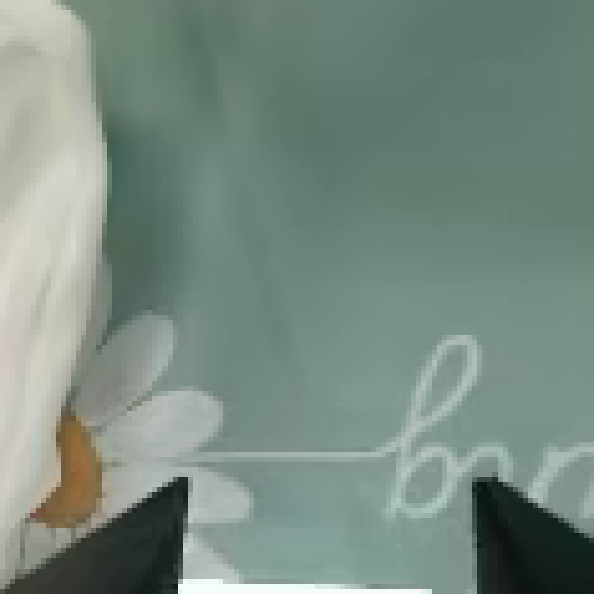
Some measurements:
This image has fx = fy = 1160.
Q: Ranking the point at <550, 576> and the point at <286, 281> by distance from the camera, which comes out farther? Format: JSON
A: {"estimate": "point at <286, 281>"}
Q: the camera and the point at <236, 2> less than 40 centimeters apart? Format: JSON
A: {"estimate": true}
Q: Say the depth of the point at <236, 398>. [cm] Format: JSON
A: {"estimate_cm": 25.2}
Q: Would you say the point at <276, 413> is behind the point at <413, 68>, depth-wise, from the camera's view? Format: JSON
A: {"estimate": true}
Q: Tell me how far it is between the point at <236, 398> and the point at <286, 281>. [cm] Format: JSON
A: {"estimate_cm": 3.2}
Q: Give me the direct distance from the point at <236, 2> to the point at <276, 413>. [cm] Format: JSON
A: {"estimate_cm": 8.6}
